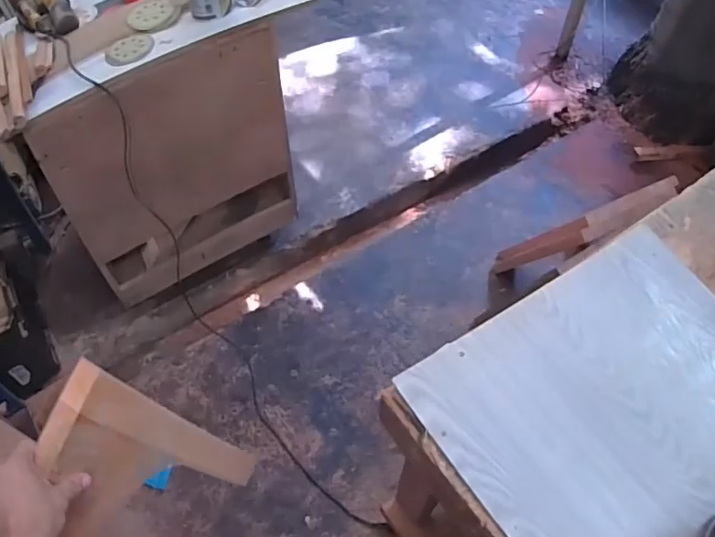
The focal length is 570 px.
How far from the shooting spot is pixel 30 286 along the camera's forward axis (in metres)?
1.65

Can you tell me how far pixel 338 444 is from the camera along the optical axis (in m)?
1.54

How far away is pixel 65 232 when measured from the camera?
191.3 cm

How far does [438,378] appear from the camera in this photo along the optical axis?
2.170 feet

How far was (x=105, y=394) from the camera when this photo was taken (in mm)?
529

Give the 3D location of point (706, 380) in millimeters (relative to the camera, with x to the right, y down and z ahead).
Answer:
(469, 153, 648)

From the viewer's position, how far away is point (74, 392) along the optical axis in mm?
514

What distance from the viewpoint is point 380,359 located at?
1.60 meters

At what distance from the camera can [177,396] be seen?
1589 mm

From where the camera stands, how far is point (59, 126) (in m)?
1.08

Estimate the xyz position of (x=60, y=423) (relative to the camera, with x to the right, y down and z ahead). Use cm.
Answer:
(-29.9, 15.1, 49.2)
